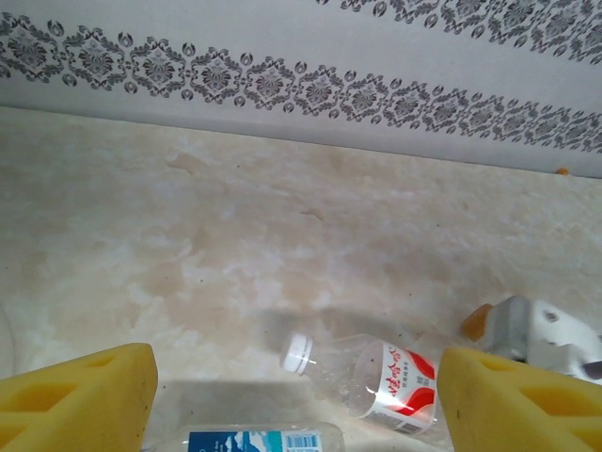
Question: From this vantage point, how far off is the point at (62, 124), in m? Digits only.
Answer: 0.404

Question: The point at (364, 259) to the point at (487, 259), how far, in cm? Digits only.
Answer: 17.3

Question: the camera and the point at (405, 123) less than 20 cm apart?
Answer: no

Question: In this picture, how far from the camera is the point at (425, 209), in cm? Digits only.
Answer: 48.2

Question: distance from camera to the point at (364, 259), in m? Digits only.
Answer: 0.415

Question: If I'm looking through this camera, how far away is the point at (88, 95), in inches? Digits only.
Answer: 15.9

